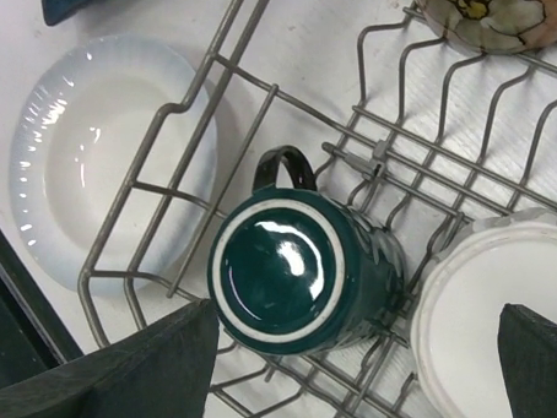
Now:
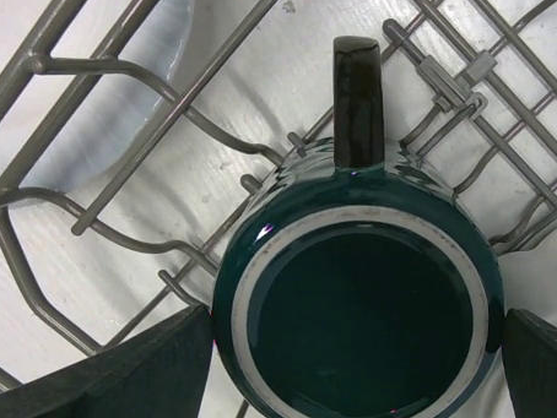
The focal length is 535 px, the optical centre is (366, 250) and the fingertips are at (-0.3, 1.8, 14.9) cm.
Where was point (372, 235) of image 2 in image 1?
[279, 214]
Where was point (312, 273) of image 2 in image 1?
[252, 239]
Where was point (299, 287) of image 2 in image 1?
[242, 246]
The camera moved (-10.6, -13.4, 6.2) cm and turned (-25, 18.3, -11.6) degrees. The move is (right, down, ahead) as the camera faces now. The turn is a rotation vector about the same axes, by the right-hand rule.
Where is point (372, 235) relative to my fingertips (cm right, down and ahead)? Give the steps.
In image 1: (279, 214)
Lens distortion: small
Corrected for the turn = (279, 214) rotated by (25, -18.3, 11.6) degrees = (95, -111)
Shift in y = -111 - 235 = -346 px
Pixels from centre = -111 - 250 = -361 px
Depth = (focal length * move down - pixels from centre * move ahead) / shift = (535 * (-13.4) - (-361) * 6.2) / (-346) = (-7169 - (-2238.2)) / (-346) = -4930.8 / (-346) = 14.3 cm
Right of the camera = (x - centre x) * depth / focal length = (372 - 366) * 14.3 / 535 = 0.2 cm
Down from the camera = (y - centre y) * depth / focal length = (235 - 250) * 14.3 / 535 = -0.4 cm
Offset = (right, down, depth) - fingertips = (0.2, -0.4, 14.3) - (-0.3, 1.8, 14.9) = (0.5, -2.2, -0.6) cm
Would the fingertips close on that exact spot? no
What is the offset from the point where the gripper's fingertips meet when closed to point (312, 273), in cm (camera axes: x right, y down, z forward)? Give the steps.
In image 1: (252, 239)
Lens distortion: small
Corrected for the turn = (252, 239) rotated by (25, -18.3, 11.6) degrees = (55, -87)
Shift in y = -87 - 273 = -360 px
Pixels from centre = -87 - 250 = -337 px
Depth = (focal length * move down - pixels from centre * move ahead) / shift = (535 * (-13.4) - (-337) * 6.2) / (-360) = (-7169 - (-2089.4)) / (-360) = -5079.6 / (-360) = 14.1 cm
Right of the camera = (x - centre x) * depth / focal length = (312 - 366) * 14.1 / 535 = -1.4 cm
Down from the camera = (y - centre y) * depth / focal length = (273 - 250) * 14.1 / 535 = 0.6 cm
Offset = (right, down, depth) - fingertips = (-1.4, 0.6, 14.1) - (-0.3, 1.8, 14.9) = (-1.1, -1.2, -0.8) cm
Would the fingertips close on that exact spot? maybe
